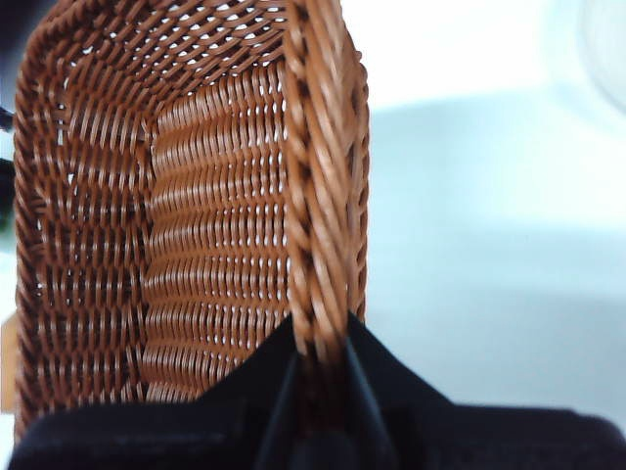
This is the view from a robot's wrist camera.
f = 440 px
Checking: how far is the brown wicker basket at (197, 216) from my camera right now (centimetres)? Approx. 23.1 cm
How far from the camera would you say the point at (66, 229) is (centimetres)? Approx. 23.1 cm
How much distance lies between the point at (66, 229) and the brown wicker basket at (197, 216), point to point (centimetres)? Approx. 6.8 cm
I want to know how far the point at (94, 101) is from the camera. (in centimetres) Approx. 23.7 cm
